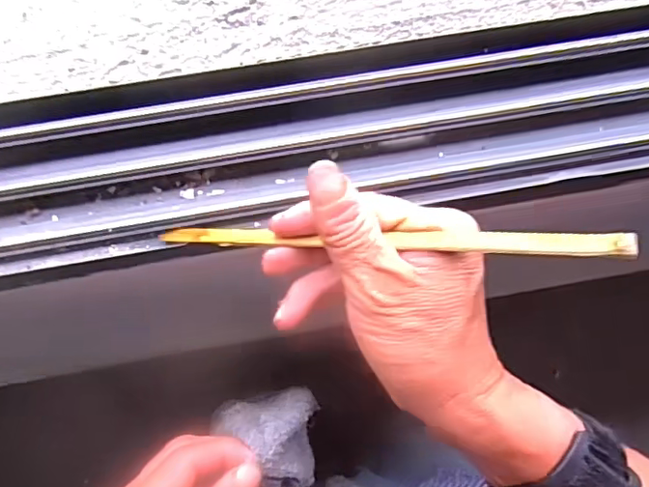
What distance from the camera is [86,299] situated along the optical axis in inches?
55.26

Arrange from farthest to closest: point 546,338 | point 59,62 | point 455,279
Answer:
point 546,338 → point 59,62 → point 455,279

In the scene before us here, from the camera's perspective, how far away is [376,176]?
0.343 meters

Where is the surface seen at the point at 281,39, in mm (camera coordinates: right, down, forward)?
(-29, -136, 372)

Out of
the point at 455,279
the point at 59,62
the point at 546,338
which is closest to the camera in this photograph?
the point at 455,279

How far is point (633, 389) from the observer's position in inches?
51.58

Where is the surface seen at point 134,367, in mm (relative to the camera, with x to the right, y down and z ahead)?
(-519, 339, 1500)

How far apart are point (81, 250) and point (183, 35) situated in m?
0.159

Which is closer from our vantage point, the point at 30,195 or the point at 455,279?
the point at 455,279

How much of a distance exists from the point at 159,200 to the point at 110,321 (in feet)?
4.051

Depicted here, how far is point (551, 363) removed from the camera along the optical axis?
4.416 ft

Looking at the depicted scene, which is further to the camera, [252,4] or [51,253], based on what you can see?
[252,4]

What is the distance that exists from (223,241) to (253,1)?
0.593ft

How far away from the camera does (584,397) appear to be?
132.3cm

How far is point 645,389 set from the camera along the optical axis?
1305mm

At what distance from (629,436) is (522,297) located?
0.385 meters

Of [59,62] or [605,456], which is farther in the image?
[59,62]

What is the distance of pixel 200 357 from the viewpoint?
154.8cm

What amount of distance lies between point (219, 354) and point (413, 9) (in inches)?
52.30

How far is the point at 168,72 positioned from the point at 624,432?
1.343 meters

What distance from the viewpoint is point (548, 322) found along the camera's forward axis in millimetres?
1364

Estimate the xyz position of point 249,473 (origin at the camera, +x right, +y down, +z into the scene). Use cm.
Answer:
(-4.3, 13.3, 31.8)

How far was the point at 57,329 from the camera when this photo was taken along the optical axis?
1365 millimetres
